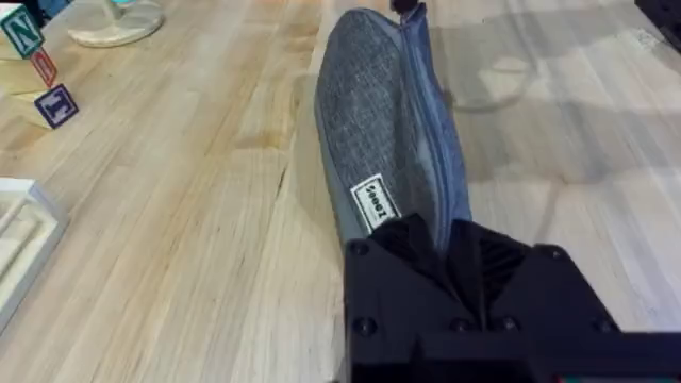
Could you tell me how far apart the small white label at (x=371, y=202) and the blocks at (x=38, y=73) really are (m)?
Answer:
approx. 0.282 m
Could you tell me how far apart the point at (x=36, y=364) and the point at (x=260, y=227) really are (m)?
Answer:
approx. 0.139 m
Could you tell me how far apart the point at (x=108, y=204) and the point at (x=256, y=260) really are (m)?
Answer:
approx. 0.121 m
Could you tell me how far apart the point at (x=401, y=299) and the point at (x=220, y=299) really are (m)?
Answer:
approx. 0.146 m
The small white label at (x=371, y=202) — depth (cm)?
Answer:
approx. 22.4 cm
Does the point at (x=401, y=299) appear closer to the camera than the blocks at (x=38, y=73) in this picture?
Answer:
yep
